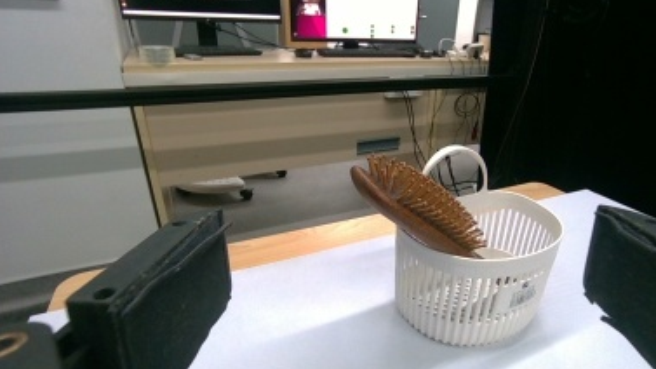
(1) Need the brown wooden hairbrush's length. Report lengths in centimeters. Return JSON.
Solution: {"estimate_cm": 10.8}
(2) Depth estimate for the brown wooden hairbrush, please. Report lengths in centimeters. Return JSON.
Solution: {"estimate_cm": 27.4}
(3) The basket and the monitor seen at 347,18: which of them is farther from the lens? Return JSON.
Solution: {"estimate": "monitor"}
